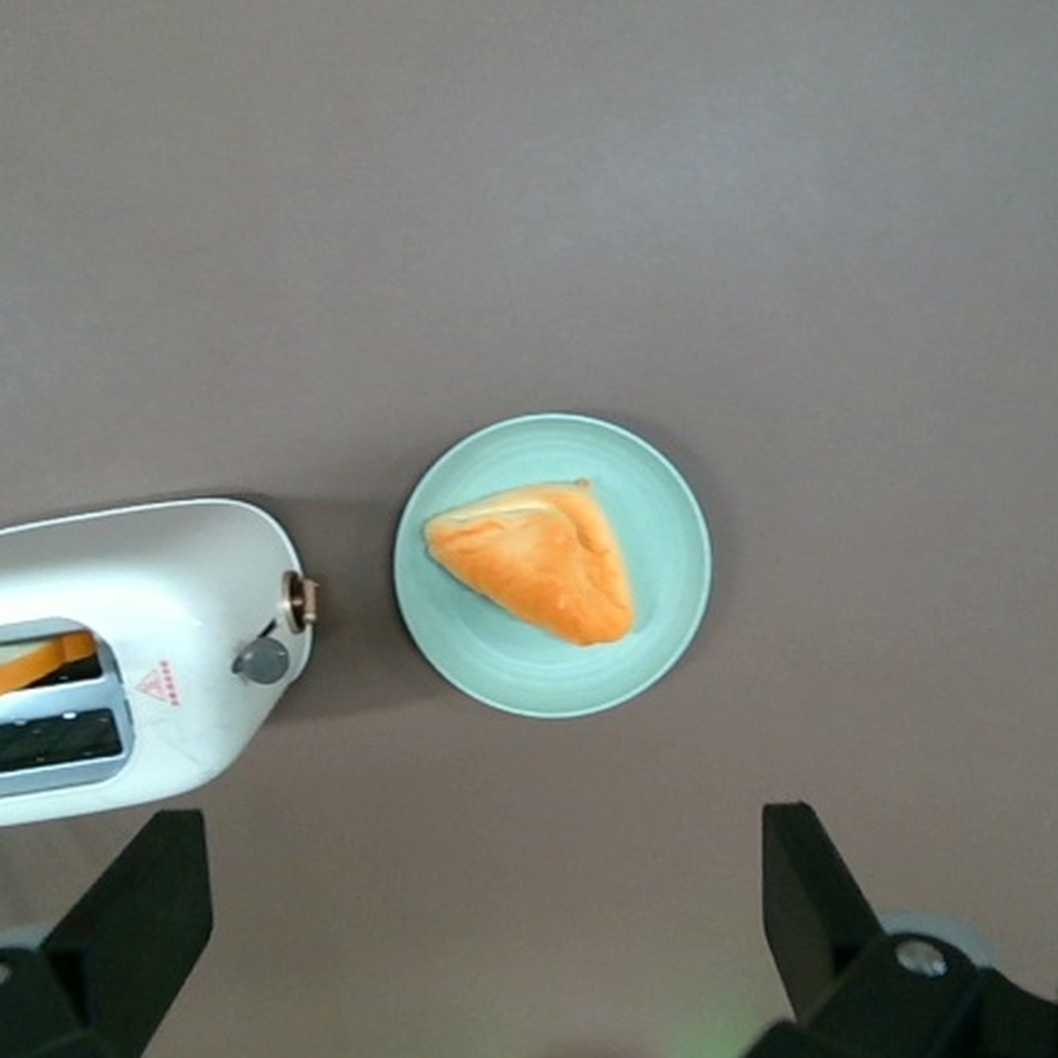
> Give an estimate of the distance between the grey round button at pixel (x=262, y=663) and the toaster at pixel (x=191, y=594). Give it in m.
Roughly 0.049 m.
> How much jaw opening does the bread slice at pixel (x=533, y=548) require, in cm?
The bread slice at pixel (x=533, y=548): about 9.1 cm.
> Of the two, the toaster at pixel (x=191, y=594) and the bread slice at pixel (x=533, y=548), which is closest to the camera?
The toaster, I think.
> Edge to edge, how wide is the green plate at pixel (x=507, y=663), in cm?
I'd say 20.1 cm.
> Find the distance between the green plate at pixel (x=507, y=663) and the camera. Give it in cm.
62.5 cm.
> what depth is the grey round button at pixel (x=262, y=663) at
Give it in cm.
It's 47.5 cm away.
